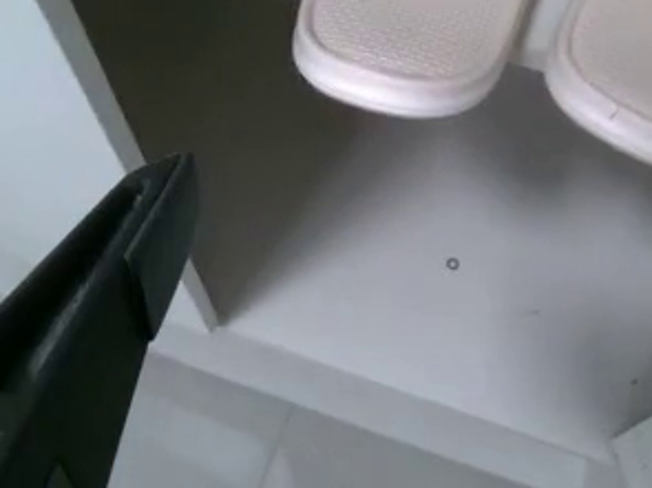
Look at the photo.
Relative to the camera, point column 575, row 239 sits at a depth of 48.7 cm.
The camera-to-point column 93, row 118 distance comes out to 28.1 cm.
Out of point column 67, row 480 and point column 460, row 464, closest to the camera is point column 67, row 480.
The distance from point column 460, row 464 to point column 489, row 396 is 15.7 cm.
